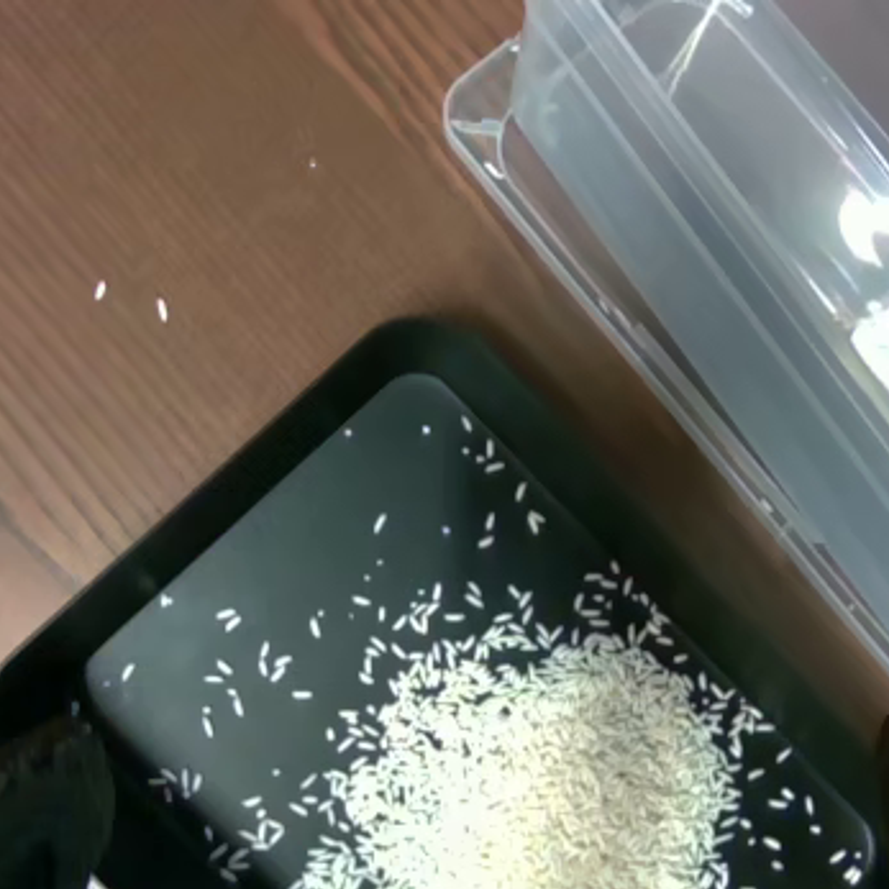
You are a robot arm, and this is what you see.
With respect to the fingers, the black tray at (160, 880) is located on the left.
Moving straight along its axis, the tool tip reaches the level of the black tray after 0.107 meters.
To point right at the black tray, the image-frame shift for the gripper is down.
